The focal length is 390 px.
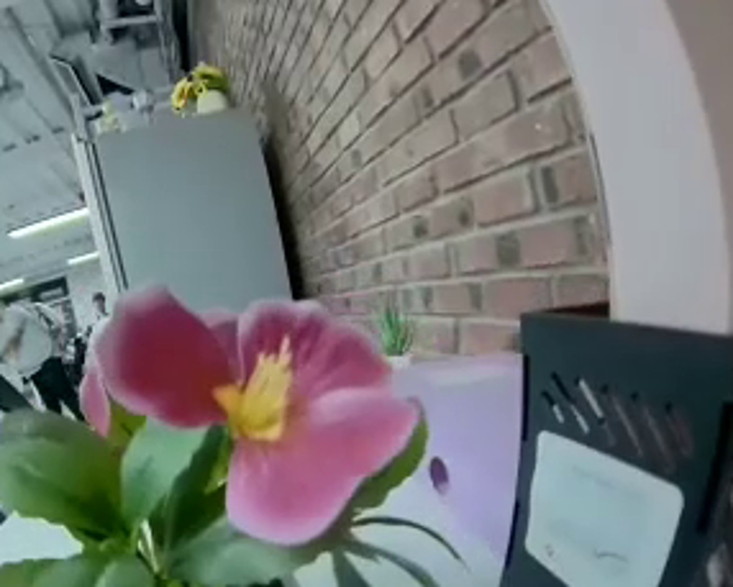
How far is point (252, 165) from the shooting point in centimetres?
120.5

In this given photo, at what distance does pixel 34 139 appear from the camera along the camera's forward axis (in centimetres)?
283.0

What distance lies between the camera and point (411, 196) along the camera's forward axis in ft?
2.367

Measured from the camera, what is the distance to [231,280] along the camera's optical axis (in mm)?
1152

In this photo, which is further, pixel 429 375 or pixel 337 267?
pixel 337 267

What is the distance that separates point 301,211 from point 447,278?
2.227 feet

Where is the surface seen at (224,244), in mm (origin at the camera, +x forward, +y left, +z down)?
(1149, 407, -161)

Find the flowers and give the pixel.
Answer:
[244, 408]

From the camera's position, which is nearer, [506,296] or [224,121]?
[506,296]

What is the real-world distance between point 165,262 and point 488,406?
1024 millimetres

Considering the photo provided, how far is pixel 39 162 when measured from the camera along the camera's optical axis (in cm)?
309.0

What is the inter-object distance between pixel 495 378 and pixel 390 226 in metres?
0.448

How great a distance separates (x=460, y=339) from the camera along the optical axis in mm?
655

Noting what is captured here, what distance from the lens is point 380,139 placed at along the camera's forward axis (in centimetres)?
77.1

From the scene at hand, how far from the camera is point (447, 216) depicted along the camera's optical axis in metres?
0.649

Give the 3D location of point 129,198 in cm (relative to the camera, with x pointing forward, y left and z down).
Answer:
(104.2, 65.9, -32.6)

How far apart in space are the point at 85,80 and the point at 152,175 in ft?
6.433

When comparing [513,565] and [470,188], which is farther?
[470,188]

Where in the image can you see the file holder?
(639, 503)
